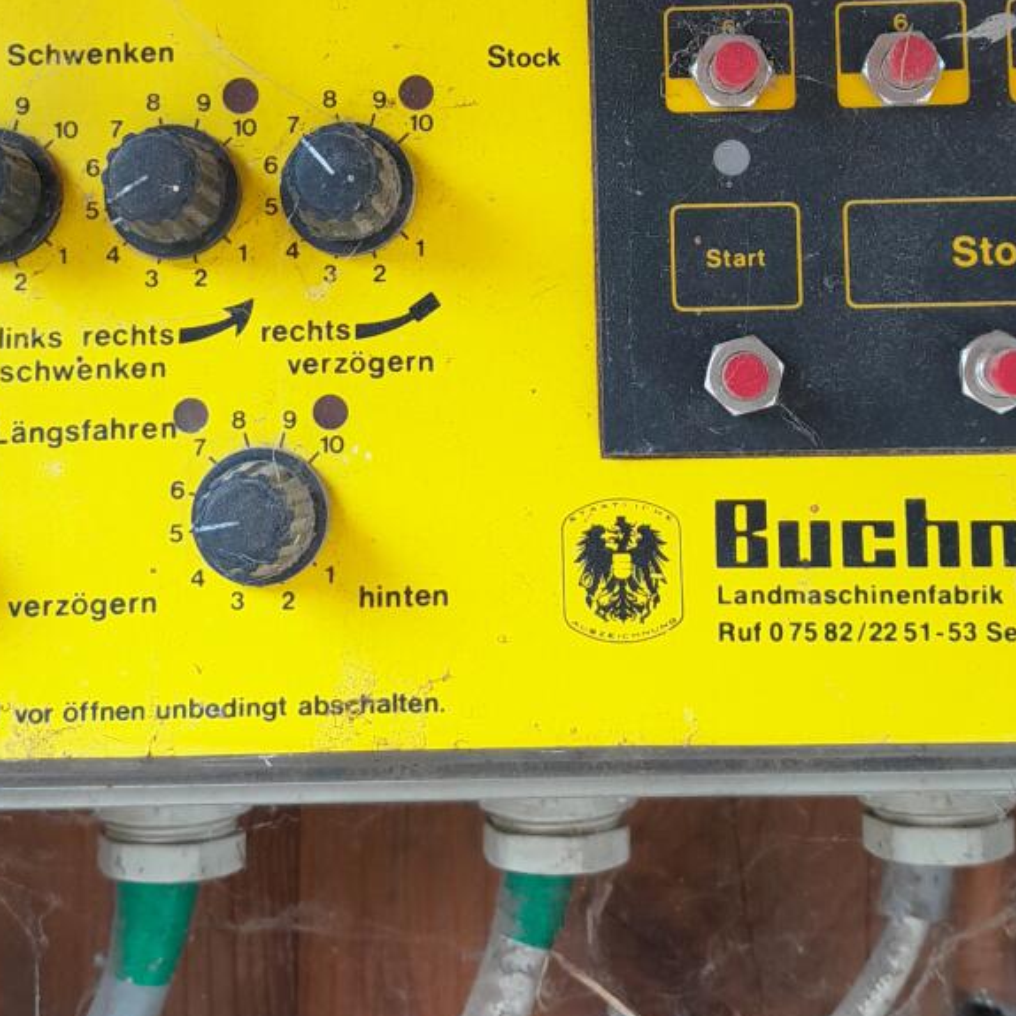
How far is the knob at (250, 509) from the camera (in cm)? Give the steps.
Endpoints: (189, 519), (329, 519)
Physical size ≈ 2.2 cm
Size in pixels = 329 - 189 = 140 px
Focal length ≈ 2130 px
Distance = focal length × physical size / size in pixels = 2130 × 2.2 / 140 = 33.5 cm
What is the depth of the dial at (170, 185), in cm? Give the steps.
Endpoints: (102, 193), (239, 193)
Physical size ≈ 2.2 cm
Size in pixels = 239 - 102 = 137 px
Distance = focal length × physical size / size in pixels = 2130 × 2.2 / 137 = 34.2 cm
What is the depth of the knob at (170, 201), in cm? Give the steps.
Endpoints: (102, 192), (239, 192)
Physical size ≈ 2.2 cm
Size in pixels = 239 - 102 = 137 px
Distance = focal length × physical size / size in pixels = 2130 × 2.2 / 137 = 34.2 cm
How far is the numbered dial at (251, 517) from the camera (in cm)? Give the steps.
Endpoints: (189, 517), (329, 517)
Physical size ≈ 2.2 cm
Size in pixels = 329 - 189 = 140 px
Distance = focal length × physical size / size in pixels = 2130 × 2.2 / 140 = 33.5 cm
